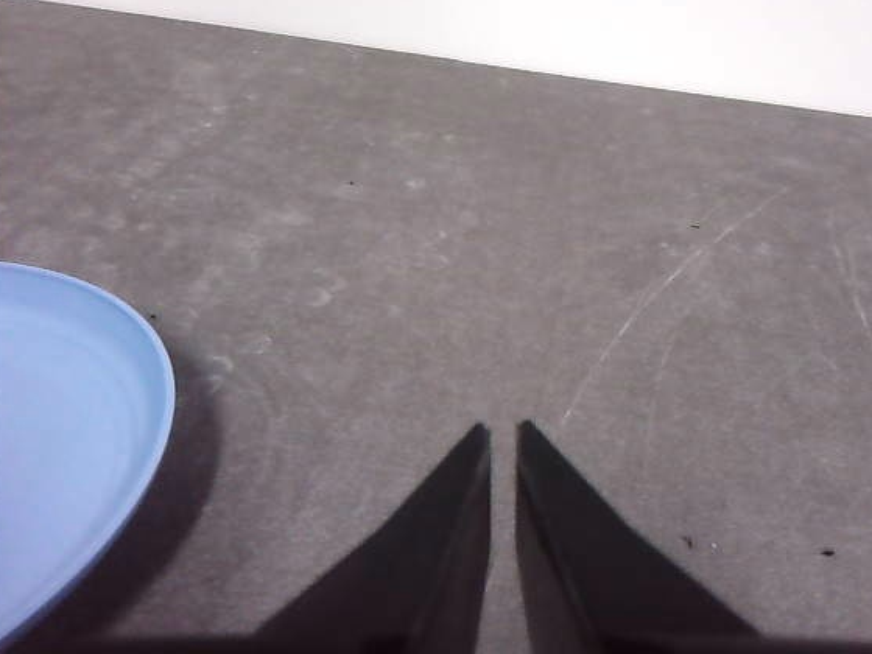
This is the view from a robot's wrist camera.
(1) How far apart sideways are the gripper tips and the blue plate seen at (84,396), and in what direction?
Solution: left: 15.6 cm
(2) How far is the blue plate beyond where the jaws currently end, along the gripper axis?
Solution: 12.7 cm
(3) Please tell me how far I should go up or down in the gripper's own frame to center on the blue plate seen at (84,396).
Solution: down: 6.5 cm
